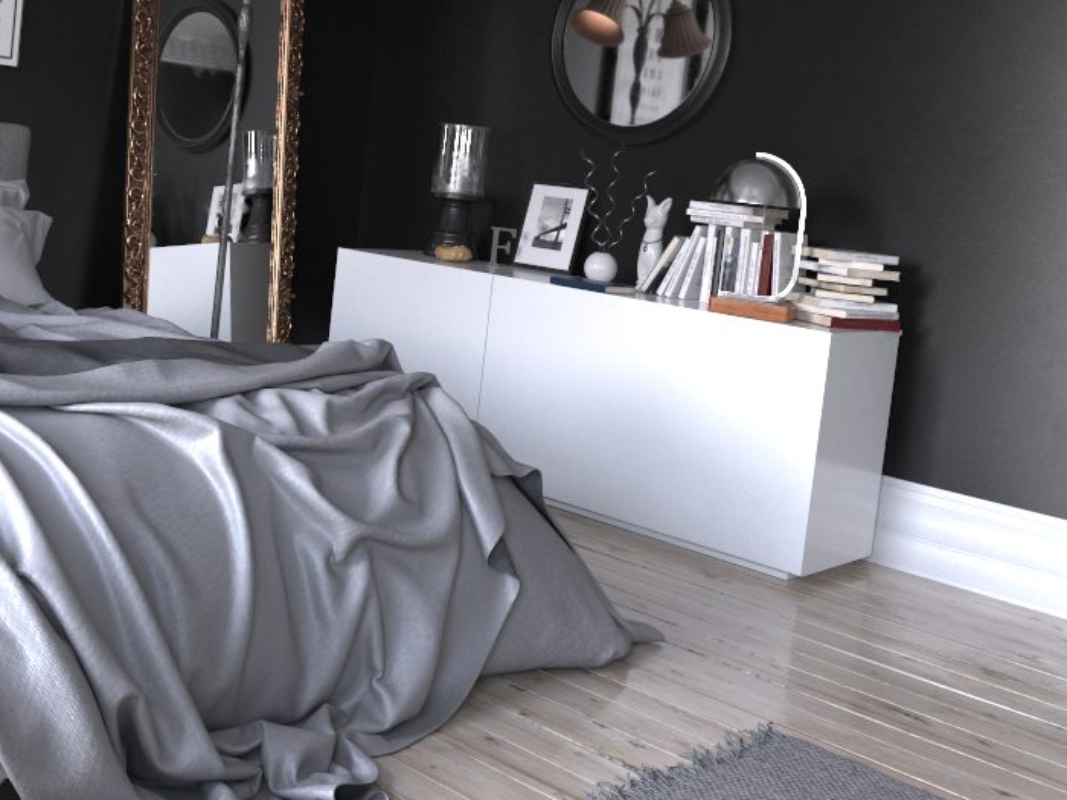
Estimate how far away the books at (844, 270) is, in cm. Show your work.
Edges: (801, 265), (898, 274)
Actual span: about 35.7 cm
Span in the image = sqrt((898 - 801)^2 + (274 - 265)^2) = 97 px
Focal length: about 1350 px
Depth = focal length * actual span / span in the image = 1350 * 35.7 / 97 = 496.9 cm
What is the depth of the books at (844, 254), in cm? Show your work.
Edges: (803, 252), (898, 261)
Actual span: about 35.0 cm
Span in the image = sqrt((898 - 803)^2 + (261 - 252)^2) = 95 px
Depth = focal length * actual span / span in the image = 1350 * 35.0 / 95 = 497.4 cm
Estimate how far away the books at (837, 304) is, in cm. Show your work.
Edges: (789, 299), (897, 307)
Actual span: about 39.8 cm
Span in the image = sqrt((897 - 789)^2 + (307 - 299)^2) = 108 px
Depth = focal length * actual span / span in the image = 1350 * 39.8 / 108 = 497.5 cm
